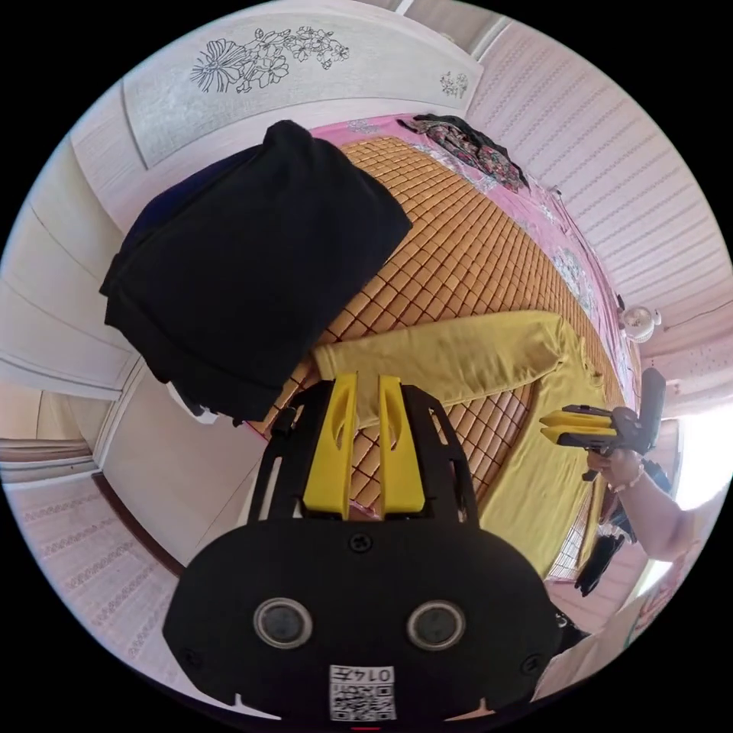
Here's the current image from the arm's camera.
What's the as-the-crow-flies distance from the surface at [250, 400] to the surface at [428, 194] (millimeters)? 577 mm or so.
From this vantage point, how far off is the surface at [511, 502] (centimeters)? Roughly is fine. The camera is 30 cm from the surface at [511, 502].
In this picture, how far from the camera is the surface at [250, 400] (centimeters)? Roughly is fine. I'd say 20 cm.
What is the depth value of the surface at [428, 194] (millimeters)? 405 mm from the camera.
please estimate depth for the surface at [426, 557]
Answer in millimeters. That's 42 mm.
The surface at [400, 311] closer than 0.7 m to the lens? Yes
